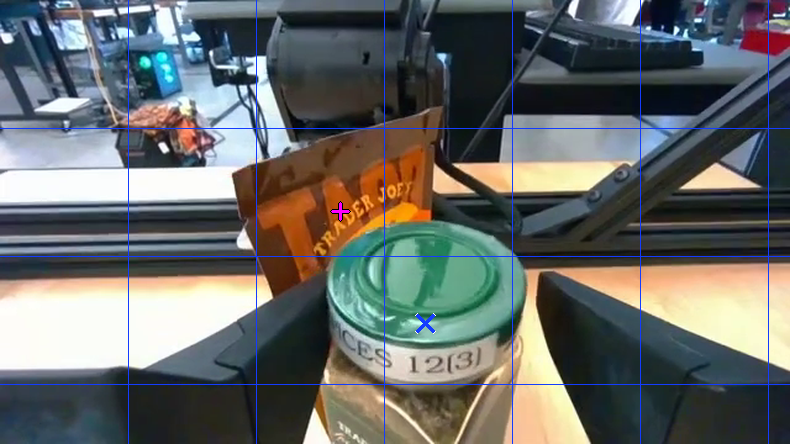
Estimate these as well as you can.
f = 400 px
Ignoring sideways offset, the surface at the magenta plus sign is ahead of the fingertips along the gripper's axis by 2.3 cm.
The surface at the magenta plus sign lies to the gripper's left.
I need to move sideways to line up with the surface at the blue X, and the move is 0.5 cm left.
